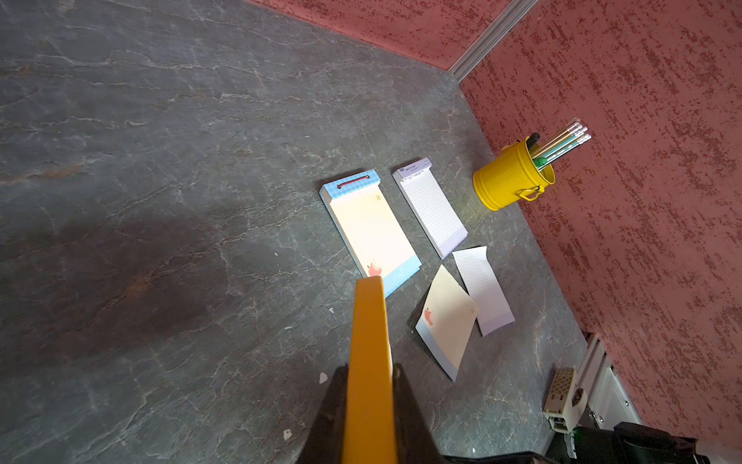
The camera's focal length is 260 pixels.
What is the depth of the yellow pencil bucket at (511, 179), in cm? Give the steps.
Physical size: about 10.0 cm
Edges: (495, 159), (530, 200)
Apparent size = sqrt((530 - 495)^2 + (200 - 159)^2) = 54 px
Distance from the camera = focal length * physical size / apparent size = 260 * 10.0 / 54 = 48.1 cm
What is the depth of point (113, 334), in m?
0.182
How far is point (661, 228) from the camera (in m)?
0.515
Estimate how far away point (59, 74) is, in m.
0.219
